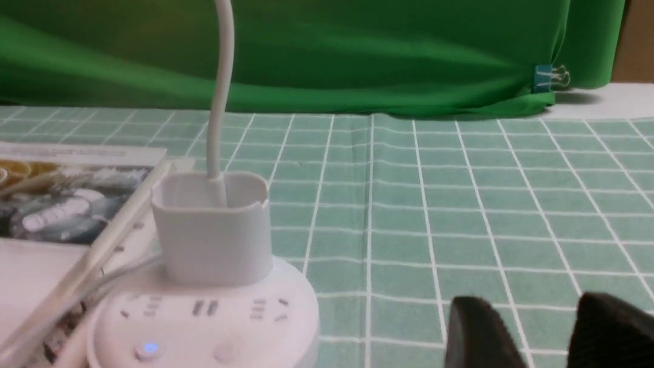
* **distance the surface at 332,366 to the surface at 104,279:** 16.4 centimeters
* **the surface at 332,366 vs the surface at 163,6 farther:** The surface at 163,6
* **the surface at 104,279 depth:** 36.9 centimeters
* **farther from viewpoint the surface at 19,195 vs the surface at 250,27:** The surface at 250,27
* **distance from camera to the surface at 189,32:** 64.8 centimeters
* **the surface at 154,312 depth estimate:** 32.8 centimeters
